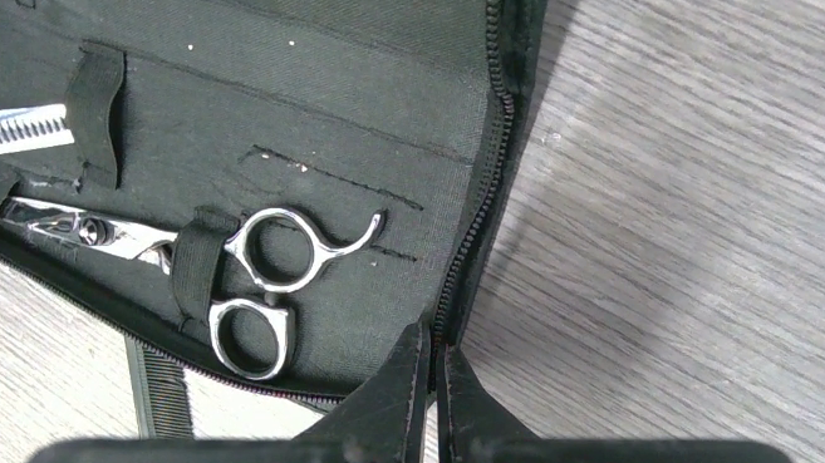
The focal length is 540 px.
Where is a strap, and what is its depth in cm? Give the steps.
Position in the image: (97, 78)
Endpoints: (90, 181), (96, 45)
Apparent size = √((96 − 90)² + (181 − 45)²) = 136 px
Real size ≈ 4.2 cm
Depth = focal length × real size ÷ apparent size = 540 × 4.2 ÷ 136 = 16.7 cm
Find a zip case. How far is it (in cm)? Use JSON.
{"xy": [327, 103], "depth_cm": 14.5}
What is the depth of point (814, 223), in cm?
11.7
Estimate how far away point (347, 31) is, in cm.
13.8
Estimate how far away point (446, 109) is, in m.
0.135
